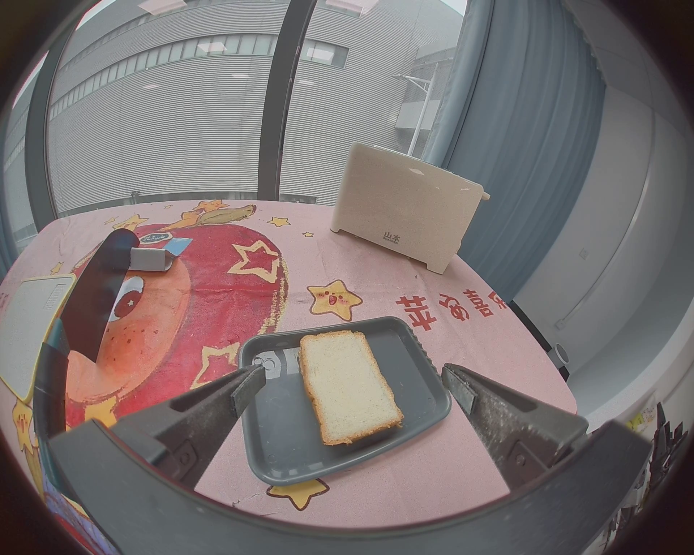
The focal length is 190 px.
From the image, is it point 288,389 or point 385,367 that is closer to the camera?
point 288,389

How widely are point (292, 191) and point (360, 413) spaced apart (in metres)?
0.797

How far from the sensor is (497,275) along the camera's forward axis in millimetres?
1316

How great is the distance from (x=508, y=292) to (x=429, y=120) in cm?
186.0

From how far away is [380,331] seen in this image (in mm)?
193

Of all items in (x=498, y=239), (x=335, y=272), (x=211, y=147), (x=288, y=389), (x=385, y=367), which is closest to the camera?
(x=288, y=389)

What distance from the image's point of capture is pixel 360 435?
0.315 ft

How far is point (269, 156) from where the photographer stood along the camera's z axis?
1.861ft

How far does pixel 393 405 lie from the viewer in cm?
11.9

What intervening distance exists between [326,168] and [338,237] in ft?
1.728

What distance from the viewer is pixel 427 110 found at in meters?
0.586

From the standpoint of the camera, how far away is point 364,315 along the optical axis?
21.0 centimetres

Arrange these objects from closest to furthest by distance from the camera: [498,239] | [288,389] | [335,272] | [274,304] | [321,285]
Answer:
1. [288,389]
2. [274,304]
3. [321,285]
4. [335,272]
5. [498,239]

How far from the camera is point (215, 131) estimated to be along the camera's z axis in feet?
1.657

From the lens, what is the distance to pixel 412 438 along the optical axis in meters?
0.116

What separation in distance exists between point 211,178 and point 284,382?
84.7cm

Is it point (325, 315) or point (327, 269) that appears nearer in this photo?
point (325, 315)

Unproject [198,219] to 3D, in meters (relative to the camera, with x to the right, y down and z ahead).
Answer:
(-0.271, -0.106, 0.284)

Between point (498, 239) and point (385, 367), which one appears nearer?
point (385, 367)

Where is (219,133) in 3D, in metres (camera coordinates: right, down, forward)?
(-0.473, -0.540, 0.515)

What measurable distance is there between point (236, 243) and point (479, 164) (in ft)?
2.605

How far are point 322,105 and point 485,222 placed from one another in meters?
0.949

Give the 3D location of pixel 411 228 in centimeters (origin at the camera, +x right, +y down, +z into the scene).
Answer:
(10.6, -8.2, 29.6)
